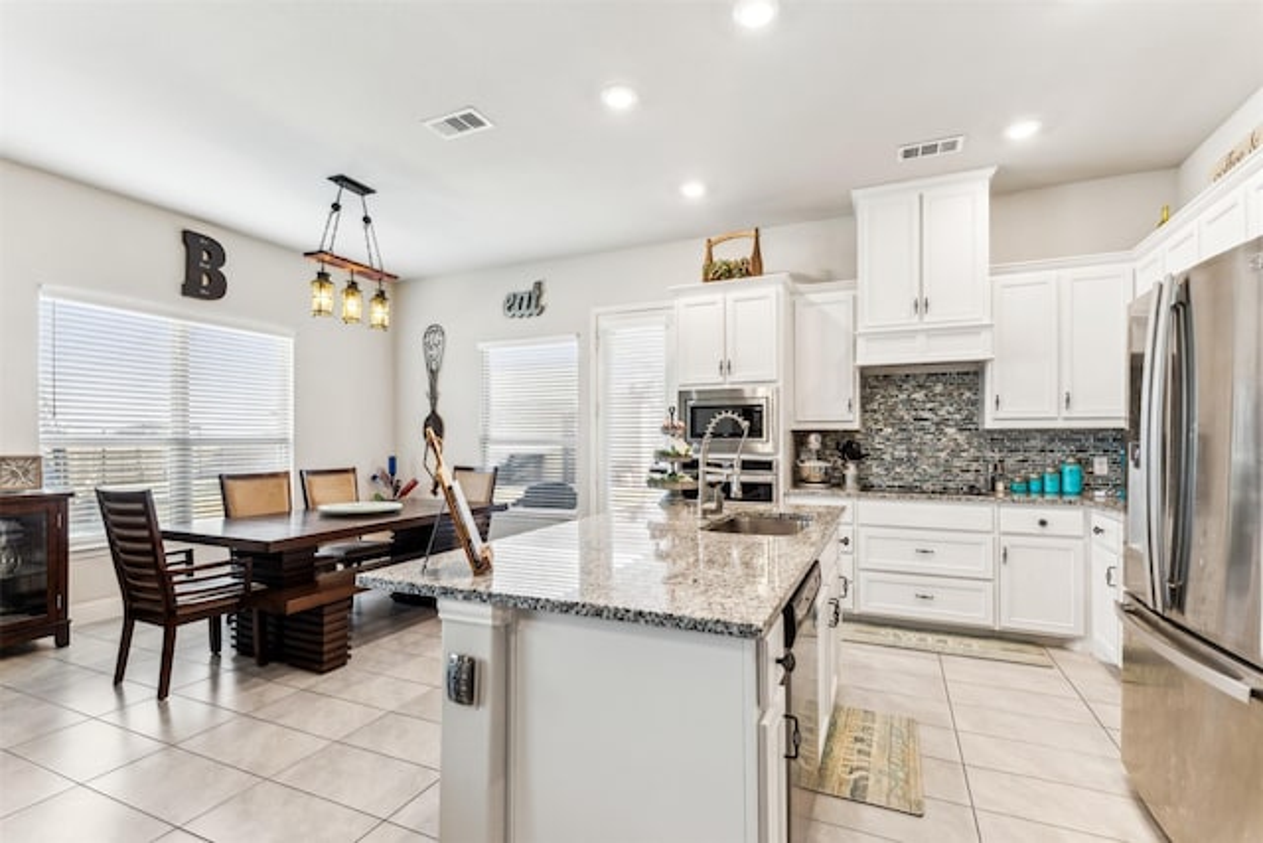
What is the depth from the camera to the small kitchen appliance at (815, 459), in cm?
436.7
